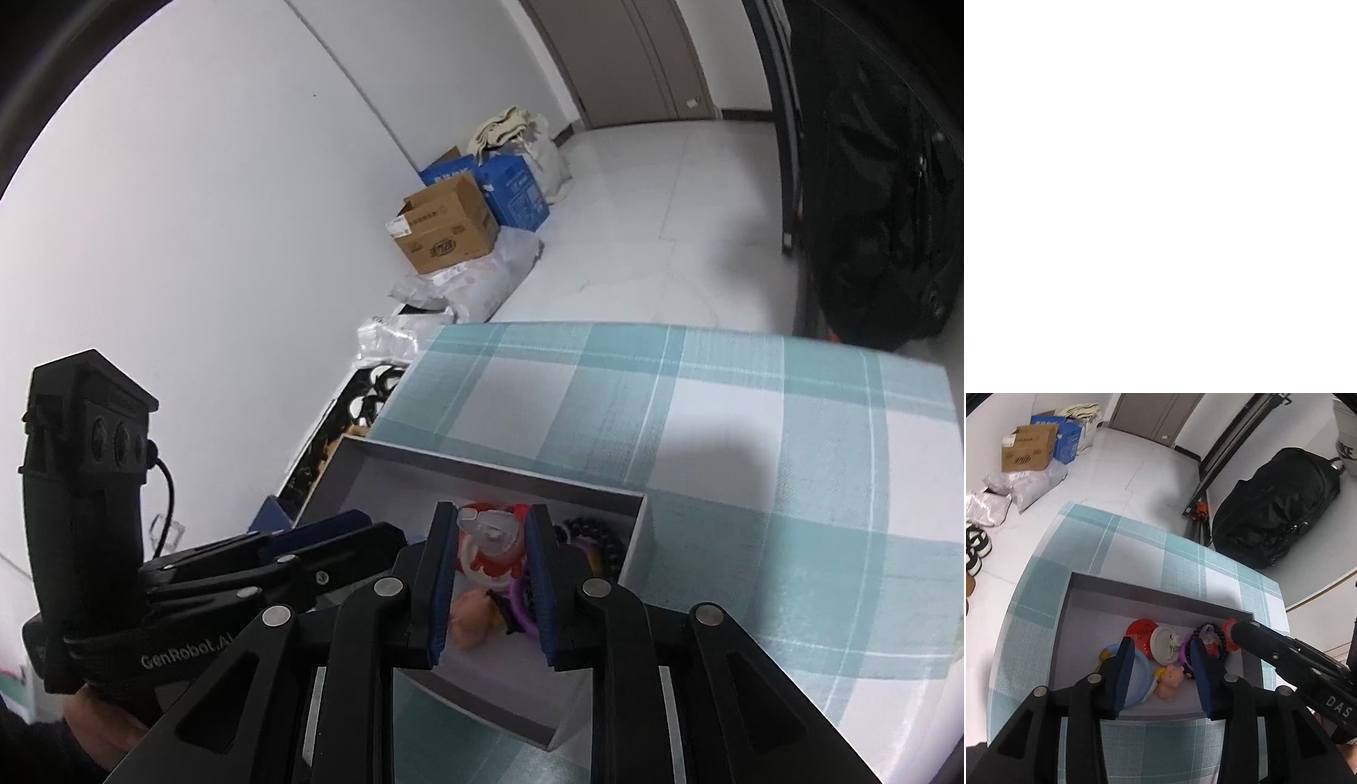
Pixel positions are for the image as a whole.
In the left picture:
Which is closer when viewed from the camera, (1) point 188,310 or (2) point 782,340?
(2) point 782,340

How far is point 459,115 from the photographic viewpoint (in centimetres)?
124.0

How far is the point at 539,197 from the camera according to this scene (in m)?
1.24

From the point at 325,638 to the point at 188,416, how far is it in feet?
3.21

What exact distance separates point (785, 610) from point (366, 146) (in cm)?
134.2

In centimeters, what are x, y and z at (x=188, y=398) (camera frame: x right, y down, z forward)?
(-73.9, 0.0, 73.2)

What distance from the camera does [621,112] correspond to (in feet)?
5.47

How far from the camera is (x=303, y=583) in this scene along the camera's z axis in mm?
99

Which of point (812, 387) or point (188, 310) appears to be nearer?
point (812, 387)

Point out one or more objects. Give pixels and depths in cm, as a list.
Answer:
- box (480,471): 16.8 cm

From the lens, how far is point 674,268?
0.85 metres

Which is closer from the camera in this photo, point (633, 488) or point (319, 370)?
point (633, 488)

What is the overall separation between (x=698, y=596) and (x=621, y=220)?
48.02 inches

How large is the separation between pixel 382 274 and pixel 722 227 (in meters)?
1.06

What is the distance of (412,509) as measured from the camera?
239mm

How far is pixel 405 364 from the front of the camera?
1.04 metres

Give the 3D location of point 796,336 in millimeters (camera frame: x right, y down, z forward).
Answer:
(657, -133, 574)

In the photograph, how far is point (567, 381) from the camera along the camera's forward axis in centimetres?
24.9
